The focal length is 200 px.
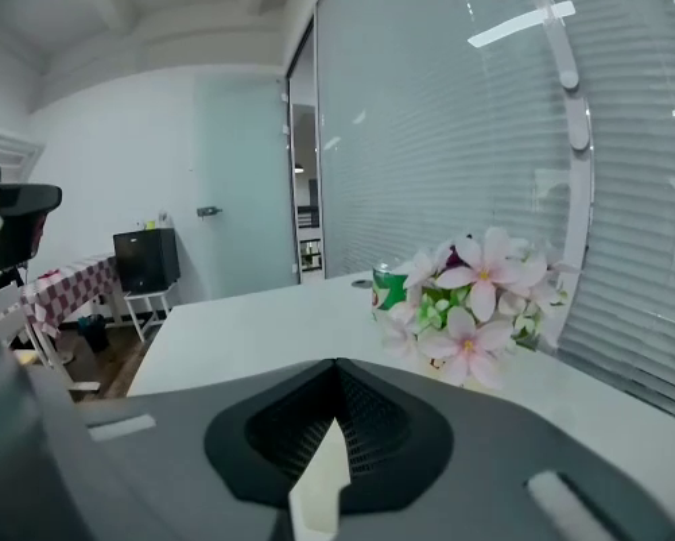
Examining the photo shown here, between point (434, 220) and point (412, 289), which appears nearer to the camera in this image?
point (412, 289)

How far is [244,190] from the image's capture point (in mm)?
1738

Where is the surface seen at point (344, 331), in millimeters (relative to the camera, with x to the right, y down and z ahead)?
(12, 112, 366)

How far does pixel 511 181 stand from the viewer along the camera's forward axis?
0.932ft

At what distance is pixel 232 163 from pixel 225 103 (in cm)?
60.7

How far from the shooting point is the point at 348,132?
2.445 feet

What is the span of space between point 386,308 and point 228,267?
1.923m

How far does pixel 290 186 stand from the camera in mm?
1903

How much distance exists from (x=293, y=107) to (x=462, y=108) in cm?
217.3

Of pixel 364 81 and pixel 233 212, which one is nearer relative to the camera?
pixel 364 81

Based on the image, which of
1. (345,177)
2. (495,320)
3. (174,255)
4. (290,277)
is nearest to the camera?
(495,320)

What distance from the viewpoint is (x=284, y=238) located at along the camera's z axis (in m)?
2.028

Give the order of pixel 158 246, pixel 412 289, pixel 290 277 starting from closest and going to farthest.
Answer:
pixel 412 289 → pixel 158 246 → pixel 290 277

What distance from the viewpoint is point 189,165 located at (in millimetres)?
1468

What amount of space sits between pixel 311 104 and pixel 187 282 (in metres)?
2.347

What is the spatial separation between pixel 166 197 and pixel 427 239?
2.117 meters

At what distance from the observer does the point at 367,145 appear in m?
0.652

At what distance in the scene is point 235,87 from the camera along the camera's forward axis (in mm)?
1388

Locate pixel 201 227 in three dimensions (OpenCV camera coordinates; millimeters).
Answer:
(-1274, -391, 1676)

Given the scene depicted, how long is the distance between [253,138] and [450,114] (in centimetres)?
187.2

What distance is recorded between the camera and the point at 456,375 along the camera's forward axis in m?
0.140

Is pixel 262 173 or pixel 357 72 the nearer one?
pixel 357 72

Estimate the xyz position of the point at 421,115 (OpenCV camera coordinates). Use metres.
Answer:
(0.216, -0.400, 0.422)
